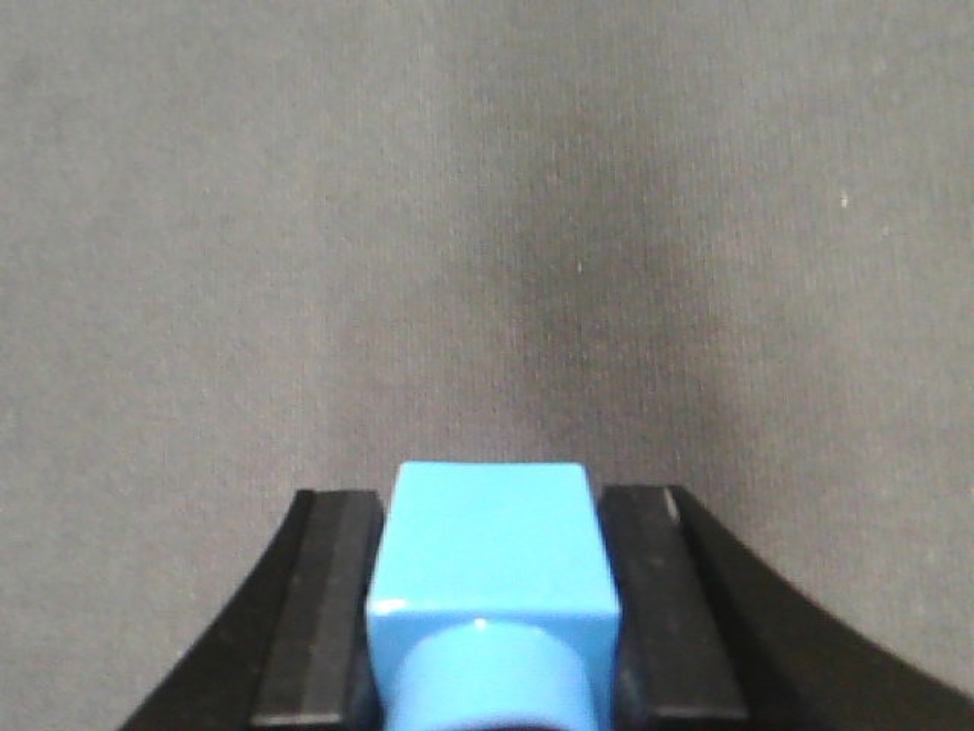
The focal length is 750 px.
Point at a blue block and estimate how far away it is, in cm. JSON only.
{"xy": [492, 608], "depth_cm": 8.1}
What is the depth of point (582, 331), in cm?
25.2
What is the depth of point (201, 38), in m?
0.294
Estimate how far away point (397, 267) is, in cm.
26.7
